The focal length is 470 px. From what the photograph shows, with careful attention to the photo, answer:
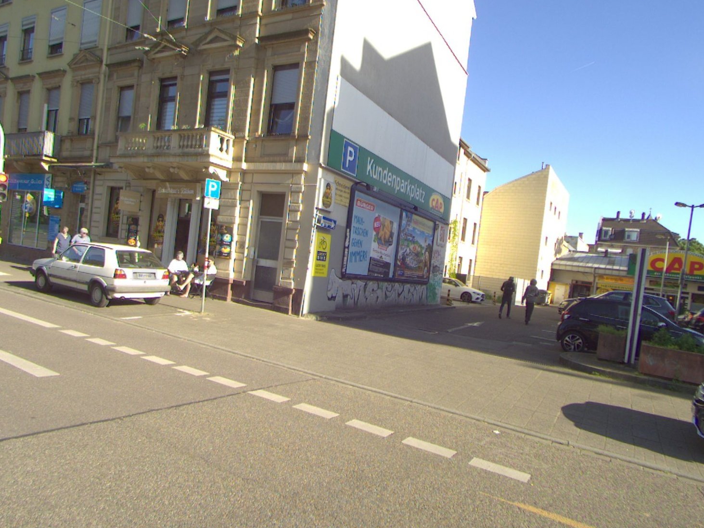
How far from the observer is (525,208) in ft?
146

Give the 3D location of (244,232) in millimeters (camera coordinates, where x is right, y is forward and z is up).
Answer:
(-3263, 14400, 926)

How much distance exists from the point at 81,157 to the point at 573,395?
1906 centimetres

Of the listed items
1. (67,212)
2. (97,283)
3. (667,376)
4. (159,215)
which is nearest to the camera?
(667,376)

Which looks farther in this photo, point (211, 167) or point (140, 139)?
point (140, 139)

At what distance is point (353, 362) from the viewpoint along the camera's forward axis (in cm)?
844

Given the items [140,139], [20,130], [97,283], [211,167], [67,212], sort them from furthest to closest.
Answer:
[20,130], [67,212], [140,139], [211,167], [97,283]

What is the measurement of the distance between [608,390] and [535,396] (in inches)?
74.6

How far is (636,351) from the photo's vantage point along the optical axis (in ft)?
33.1

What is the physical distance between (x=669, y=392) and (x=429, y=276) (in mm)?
13130

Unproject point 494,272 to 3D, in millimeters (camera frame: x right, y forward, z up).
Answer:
(13601, 45761, -818)

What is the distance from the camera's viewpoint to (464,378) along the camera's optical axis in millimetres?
8156

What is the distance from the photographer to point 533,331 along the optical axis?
16.5m

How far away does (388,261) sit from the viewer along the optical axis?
17526 mm

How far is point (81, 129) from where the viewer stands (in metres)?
19.5

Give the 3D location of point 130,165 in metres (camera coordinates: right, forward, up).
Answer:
(-7.52, 16.06, 3.20)

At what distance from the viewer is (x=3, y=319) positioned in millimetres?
8203

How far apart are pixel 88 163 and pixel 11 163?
205 inches

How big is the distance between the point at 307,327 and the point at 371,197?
5950 mm

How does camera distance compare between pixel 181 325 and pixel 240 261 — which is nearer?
pixel 181 325

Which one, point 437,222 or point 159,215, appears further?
point 437,222

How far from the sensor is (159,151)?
49.0 ft

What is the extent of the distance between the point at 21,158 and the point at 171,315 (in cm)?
1573
